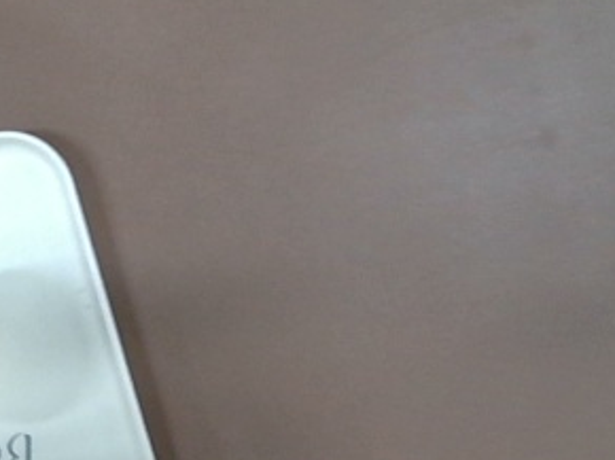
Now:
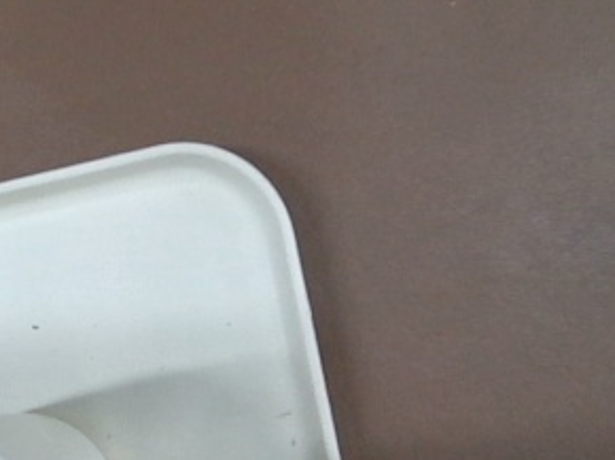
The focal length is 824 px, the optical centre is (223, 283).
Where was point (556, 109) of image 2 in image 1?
[227, 94]
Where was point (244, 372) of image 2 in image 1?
[54, 267]
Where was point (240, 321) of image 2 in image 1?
[49, 236]
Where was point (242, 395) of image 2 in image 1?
[54, 281]
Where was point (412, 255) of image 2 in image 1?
[148, 189]
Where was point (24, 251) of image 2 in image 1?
out of view
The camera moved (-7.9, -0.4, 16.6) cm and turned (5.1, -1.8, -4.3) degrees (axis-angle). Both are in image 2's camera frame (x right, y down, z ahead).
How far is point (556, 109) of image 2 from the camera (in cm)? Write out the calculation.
Same point in image 1: (227, 94)
Lens distortion: small
Corrected for the turn = (227, 94) rotated by (-5.1, 1.8, 4.3) degrees = (264, 171)
Disparity in x = 264 - 556 = -292 px
Pixels from centre = 264 - 223 = 41 px
Depth = (focal length * move right - pixels from centre * move ahead) / disparity = (824 * (-7.9) - 41 * 16.6) / (-292) = (-6509.6 - 680.6) / (-292) = -7190.2 / (-292) = 24.6 cm
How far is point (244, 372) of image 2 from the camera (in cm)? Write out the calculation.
Same point in image 1: (54, 267)
Lens distortion: small
Corrected for the turn = (54, 267) rotated by (-5.1, 1.8, 4.3) degrees = (79, 329)
Disparity in x = 79 - 244 = -165 px
Pixels from centre = 79 - 223 = -144 px
Depth = (focal length * move right - pixels from centre * move ahead) / disparity = (824 * (-7.9) - (-144) * 16.6) / (-165) = (-6509.6 - (-2390.4)) / (-165) = -4119.2 / (-165) = 25.0 cm
